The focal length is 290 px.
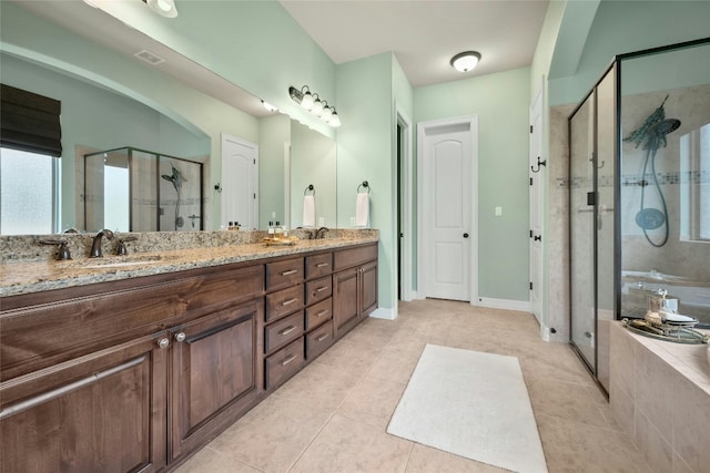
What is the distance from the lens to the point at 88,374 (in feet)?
2.82

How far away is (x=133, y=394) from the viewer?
3.20 feet

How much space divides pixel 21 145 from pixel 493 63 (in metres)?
3.96

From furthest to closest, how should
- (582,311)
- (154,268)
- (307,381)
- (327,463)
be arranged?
(582,311) > (307,381) > (327,463) > (154,268)

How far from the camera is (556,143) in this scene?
248 centimetres

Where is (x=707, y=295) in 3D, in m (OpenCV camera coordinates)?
(2.46, 0.41, 2.02)

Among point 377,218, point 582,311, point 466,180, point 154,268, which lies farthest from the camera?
point 466,180

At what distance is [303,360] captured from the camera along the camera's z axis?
1933 mm

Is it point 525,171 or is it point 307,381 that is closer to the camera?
point 307,381

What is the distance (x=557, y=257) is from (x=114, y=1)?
11.0 ft

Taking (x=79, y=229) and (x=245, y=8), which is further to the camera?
(x=245, y=8)

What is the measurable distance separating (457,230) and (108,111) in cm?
354

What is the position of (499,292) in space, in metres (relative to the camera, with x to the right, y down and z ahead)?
(1.78, 0.69, 3.55)

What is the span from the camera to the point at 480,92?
359 cm

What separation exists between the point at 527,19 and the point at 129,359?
3.68m

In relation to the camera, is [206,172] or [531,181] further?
[531,181]

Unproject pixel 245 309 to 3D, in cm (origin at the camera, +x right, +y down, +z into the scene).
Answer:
(-54, 36, 143)

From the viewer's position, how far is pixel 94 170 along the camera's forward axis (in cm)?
134

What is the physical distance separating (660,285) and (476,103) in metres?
2.61

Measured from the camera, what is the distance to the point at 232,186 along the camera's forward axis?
81.9 inches

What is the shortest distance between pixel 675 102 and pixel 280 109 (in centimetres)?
313

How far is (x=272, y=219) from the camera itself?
8.10 feet

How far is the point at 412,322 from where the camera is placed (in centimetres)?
301
